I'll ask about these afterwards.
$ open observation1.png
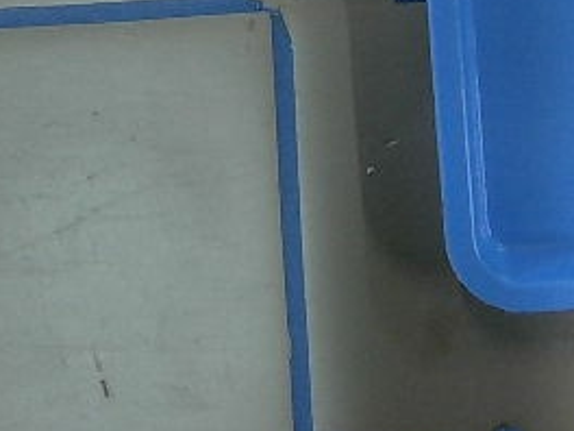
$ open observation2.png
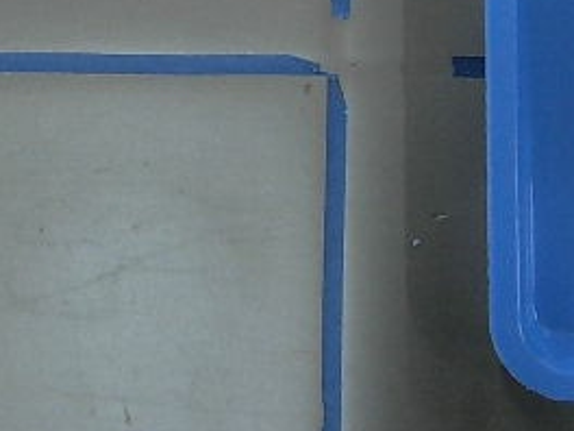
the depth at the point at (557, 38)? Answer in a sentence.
From where the picture was taken, the point at (557, 38) is about 0.490 m away.
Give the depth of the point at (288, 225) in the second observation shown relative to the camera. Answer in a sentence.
Relative to the camera, the point at (288, 225) in the second observation shown sits at a depth of 0.512 m.
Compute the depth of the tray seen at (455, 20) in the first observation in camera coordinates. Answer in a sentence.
In camera coordinates, the tray seen at (455, 20) in the first observation has a depth of 0.462 m.
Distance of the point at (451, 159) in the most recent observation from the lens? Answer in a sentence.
The range from the camera to the point at (451, 159) in the most recent observation is 0.503 m.
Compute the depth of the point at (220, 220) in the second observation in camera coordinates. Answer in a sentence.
The distance from the camera to the point at (220, 220) in the second observation is 0.514 m.
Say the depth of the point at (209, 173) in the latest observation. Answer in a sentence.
The distance between the lens and the point at (209, 173) in the latest observation is 0.511 m.
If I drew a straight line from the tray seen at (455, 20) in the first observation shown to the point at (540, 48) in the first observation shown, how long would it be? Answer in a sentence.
As the crow flies, the tray seen at (455, 20) in the first observation shown to the point at (540, 48) in the first observation shown is 0.057 m.
